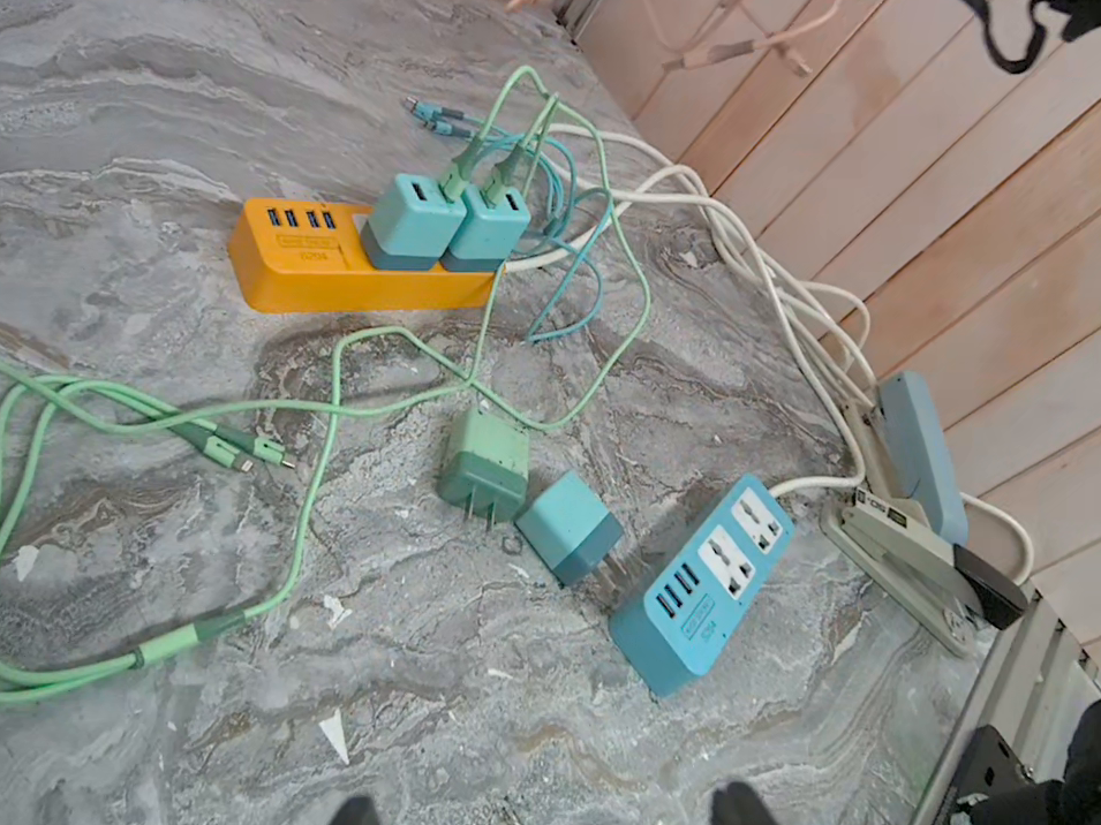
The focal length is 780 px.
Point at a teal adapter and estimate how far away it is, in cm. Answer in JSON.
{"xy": [564, 523], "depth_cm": 40.1}
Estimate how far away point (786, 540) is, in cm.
48.5
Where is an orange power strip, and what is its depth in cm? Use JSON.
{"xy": [295, 244], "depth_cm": 39.7}
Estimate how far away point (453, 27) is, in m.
0.679
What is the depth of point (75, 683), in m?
0.266
